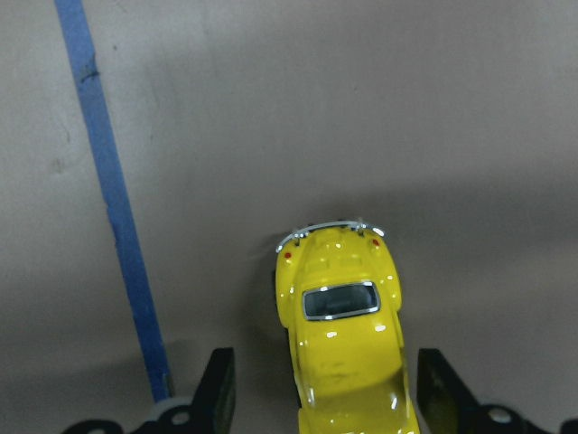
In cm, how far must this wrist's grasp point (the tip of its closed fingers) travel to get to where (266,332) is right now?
3.4

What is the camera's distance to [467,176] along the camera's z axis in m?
0.171

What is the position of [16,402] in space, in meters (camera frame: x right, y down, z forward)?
(-0.129, 0.087, 0.193)

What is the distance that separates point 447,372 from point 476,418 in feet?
0.081

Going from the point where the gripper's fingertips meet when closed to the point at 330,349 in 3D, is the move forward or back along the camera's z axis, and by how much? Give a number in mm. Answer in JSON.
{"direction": "back", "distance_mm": 21}

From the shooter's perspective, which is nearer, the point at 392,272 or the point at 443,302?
the point at 392,272

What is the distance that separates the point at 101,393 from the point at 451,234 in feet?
0.563

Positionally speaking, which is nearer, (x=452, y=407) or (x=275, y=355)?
(x=452, y=407)

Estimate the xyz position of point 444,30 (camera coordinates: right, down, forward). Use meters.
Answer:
(0.059, -0.072, 0.162)

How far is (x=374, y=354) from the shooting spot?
0.139 metres

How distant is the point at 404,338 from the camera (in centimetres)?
18.4

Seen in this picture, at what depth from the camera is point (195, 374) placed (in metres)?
0.189

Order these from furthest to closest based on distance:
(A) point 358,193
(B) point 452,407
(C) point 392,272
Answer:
(A) point 358,193
(C) point 392,272
(B) point 452,407

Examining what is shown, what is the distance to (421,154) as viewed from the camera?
0.170m

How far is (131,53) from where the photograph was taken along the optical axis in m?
0.166

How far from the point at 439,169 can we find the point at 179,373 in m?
0.144

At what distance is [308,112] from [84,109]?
91 millimetres

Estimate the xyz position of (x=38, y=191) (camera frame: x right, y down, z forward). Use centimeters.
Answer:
(-10.8, -1.1, 17.6)

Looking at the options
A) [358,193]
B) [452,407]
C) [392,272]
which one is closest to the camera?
[452,407]

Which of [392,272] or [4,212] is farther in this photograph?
[4,212]

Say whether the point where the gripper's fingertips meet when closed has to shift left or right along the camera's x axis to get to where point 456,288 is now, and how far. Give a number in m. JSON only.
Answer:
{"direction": "right", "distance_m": 0.058}

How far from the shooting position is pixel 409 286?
0.589 ft

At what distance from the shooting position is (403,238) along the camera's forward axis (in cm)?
17.6

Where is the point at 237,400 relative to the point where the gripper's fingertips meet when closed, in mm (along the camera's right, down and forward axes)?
(-37, 25, 30)

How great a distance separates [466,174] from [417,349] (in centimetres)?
7.8

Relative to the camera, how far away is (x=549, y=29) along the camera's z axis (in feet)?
0.527
